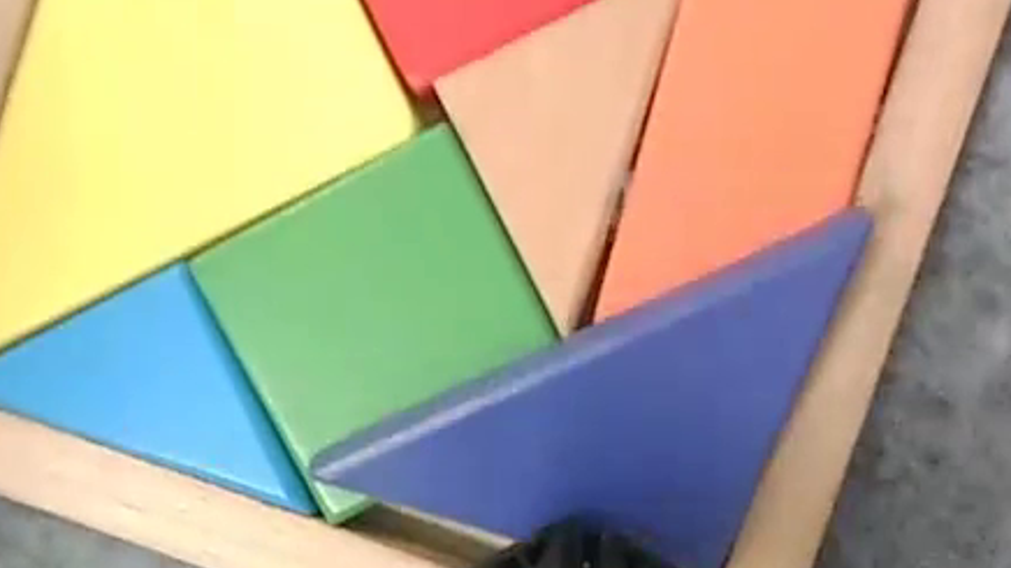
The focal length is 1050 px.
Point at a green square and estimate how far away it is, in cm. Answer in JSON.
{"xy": [381, 290], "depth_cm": 12.7}
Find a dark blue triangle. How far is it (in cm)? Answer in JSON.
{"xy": [638, 427], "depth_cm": 12.0}
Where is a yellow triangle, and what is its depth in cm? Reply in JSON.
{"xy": [202, 75], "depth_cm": 12.8}
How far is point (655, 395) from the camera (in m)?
0.120
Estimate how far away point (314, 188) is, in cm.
12.8
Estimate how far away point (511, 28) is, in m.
0.125
